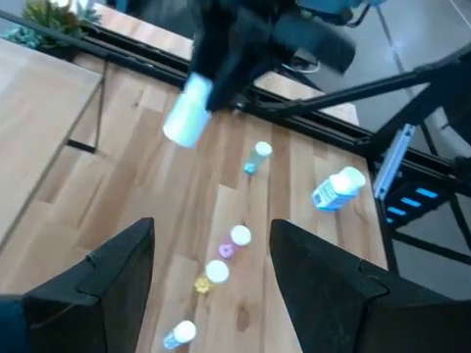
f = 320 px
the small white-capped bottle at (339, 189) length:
9 centimetres
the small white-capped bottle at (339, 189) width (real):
5 centimetres
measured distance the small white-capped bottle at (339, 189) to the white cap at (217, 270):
27 centimetres
